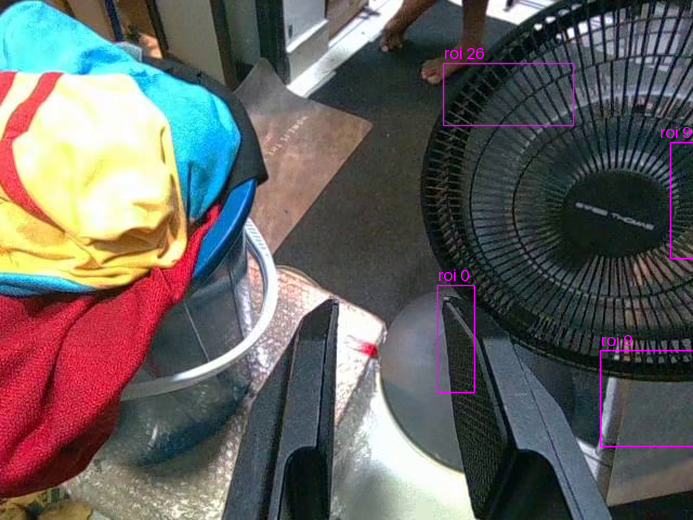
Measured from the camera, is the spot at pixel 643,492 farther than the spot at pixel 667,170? Yes.
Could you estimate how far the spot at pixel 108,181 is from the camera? That's 23.4cm.
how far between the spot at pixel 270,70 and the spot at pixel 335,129 I get 22.0cm.
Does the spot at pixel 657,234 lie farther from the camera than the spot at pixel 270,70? No.
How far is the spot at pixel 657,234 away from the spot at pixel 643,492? Roughly 37.5cm in a straight line.
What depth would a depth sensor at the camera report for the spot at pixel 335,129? Somewhere near 104.7cm.
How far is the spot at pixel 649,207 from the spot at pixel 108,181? 37.2cm
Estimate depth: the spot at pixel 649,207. It's about 33.4cm away.
